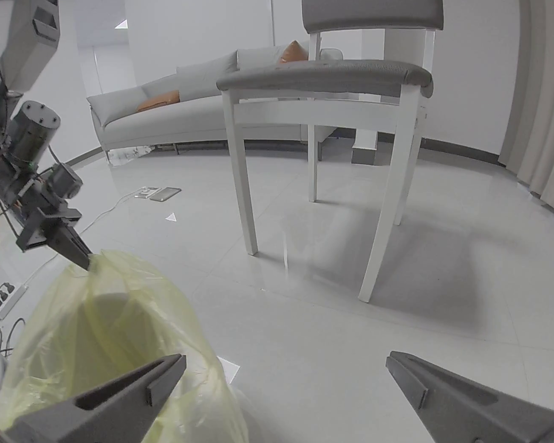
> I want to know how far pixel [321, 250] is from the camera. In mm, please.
Somewhere near 612 mm.
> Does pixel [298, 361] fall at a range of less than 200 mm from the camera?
No.
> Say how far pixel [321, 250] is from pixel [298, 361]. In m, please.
Looks like 0.327 m.
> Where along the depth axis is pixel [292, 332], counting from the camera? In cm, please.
It's roughly 40.4 cm from the lens.
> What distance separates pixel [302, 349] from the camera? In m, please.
Pixel [302, 349] sits about 0.369 m away.
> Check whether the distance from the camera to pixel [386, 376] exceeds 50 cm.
No.
